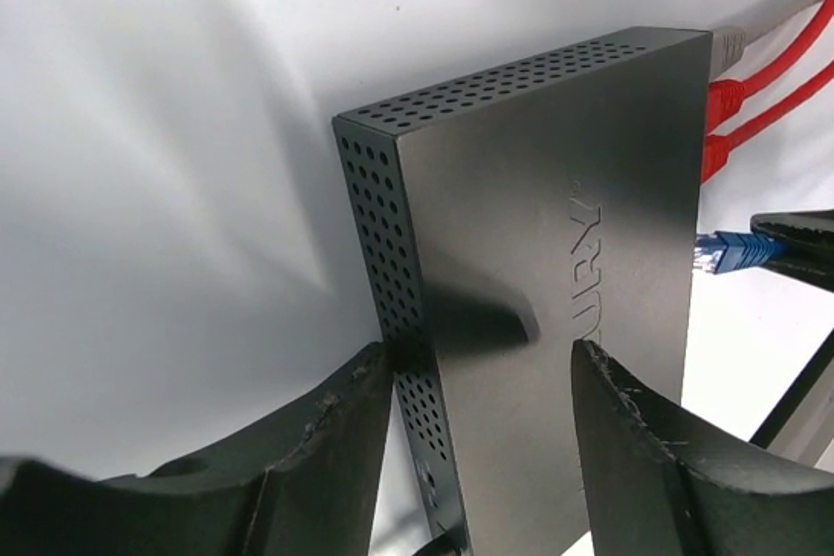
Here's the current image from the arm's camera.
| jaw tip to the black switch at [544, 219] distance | 3.7cm |
